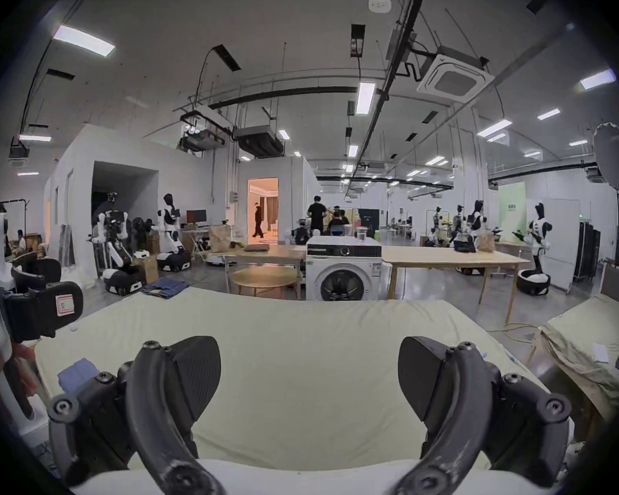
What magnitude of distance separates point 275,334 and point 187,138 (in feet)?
20.384

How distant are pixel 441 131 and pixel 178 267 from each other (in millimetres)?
9013

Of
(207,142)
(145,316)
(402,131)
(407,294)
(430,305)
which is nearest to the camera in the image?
(145,316)

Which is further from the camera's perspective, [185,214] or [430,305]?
[185,214]

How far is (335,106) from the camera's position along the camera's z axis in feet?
19.149

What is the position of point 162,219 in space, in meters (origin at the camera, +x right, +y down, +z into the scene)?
(-2.855, -0.542, 3.115)

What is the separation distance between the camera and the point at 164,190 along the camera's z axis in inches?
163.91

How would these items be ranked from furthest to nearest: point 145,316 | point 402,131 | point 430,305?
point 402,131
point 430,305
point 145,316

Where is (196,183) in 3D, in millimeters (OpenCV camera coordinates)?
(-3563, -2009, 5329)

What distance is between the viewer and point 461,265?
51.29 inches

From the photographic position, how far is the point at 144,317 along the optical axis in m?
0.707

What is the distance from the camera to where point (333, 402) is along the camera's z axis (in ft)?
1.361

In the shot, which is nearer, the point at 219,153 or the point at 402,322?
the point at 402,322

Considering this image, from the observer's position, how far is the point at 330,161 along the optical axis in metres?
7.859

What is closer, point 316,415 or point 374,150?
point 316,415

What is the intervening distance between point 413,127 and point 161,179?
30.112 ft

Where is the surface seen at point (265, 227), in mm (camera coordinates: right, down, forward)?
(-1706, -777, 7401)

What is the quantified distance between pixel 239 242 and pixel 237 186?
518.6cm

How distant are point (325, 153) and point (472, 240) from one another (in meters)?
6.595

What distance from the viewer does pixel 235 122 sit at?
5.098m

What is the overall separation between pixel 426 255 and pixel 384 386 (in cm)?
140.7

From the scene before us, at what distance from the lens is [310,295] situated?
5.119ft

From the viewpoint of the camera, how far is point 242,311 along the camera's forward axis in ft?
3.086
